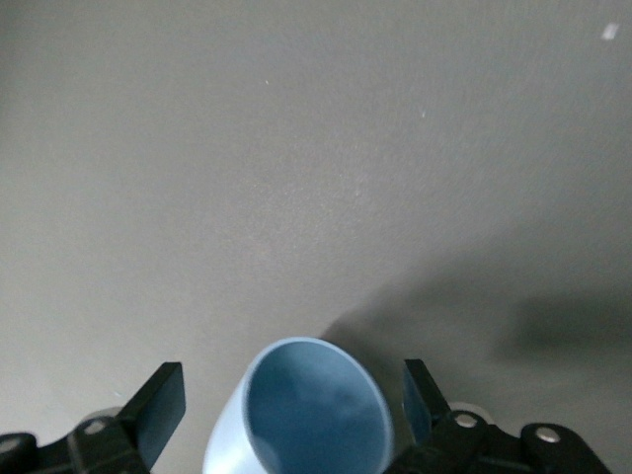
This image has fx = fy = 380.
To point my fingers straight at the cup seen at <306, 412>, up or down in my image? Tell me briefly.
Move down in the image.
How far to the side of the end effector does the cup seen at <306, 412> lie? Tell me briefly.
About 4 mm right, I think.
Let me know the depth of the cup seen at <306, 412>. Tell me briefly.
Approximately 191 mm.
